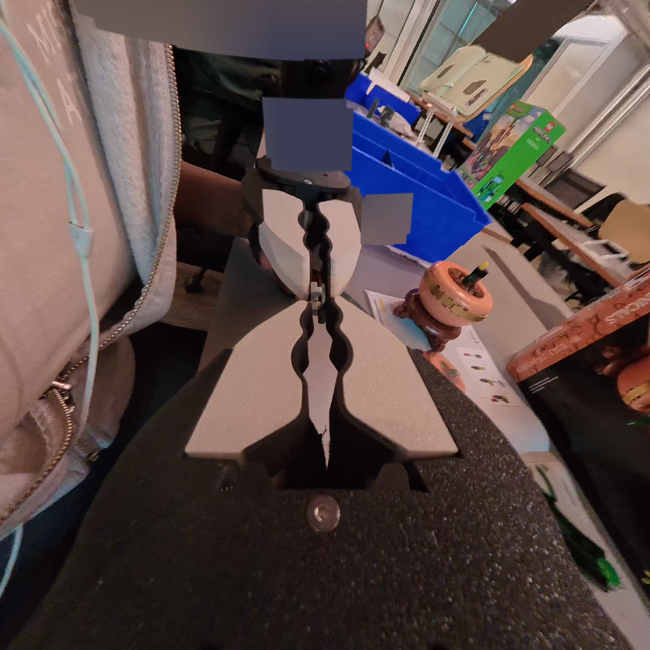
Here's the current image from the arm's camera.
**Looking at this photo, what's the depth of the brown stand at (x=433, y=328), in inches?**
Approx. 12.0 in.

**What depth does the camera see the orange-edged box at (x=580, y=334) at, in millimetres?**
Approx. 297 mm.

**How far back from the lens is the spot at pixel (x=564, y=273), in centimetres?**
Approx. 244.8 cm.

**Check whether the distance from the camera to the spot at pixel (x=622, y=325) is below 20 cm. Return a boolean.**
False

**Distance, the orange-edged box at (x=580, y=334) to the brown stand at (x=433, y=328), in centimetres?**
Approx. 15.7 cm.

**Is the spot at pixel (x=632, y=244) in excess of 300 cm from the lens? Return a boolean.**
False

